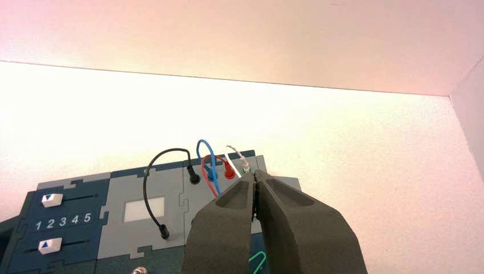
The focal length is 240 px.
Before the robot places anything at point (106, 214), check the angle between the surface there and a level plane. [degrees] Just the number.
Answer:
1
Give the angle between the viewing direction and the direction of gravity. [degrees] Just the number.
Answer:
33
